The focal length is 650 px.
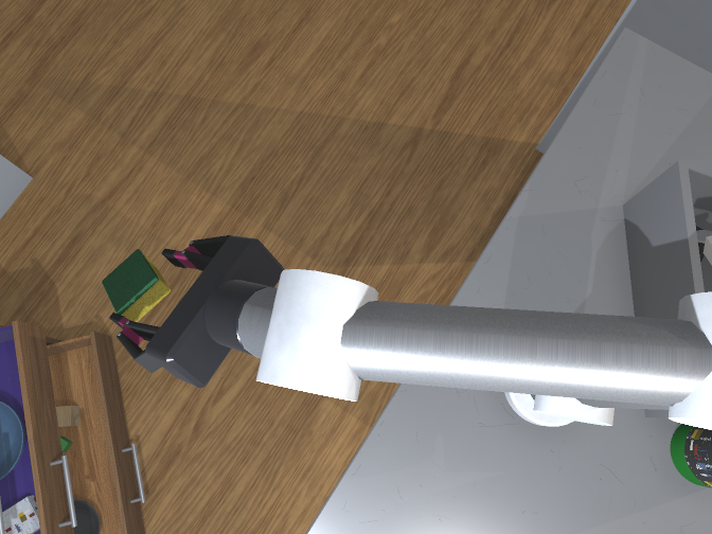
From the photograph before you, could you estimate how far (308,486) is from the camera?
1730mm

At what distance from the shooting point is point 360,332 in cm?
51.6

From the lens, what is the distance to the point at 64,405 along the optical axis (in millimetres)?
1766

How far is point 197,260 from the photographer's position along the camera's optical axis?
721 mm

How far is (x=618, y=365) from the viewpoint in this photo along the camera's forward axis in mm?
477

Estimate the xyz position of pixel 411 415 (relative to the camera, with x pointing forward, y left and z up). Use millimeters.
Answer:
(881, -75, -202)

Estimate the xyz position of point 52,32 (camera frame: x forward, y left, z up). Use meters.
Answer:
(2.045, 0.960, 0.742)

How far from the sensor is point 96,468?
1728mm

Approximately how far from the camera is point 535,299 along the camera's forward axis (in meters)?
0.915

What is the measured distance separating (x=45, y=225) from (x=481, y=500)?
1565 mm

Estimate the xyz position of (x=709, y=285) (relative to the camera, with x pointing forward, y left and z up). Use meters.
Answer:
(0.914, -0.496, -0.026)

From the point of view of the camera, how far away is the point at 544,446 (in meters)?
0.870

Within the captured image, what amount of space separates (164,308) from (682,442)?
1.398 meters

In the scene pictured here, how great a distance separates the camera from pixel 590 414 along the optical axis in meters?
0.701

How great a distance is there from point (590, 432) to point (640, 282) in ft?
0.706

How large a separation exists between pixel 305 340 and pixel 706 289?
66.6cm
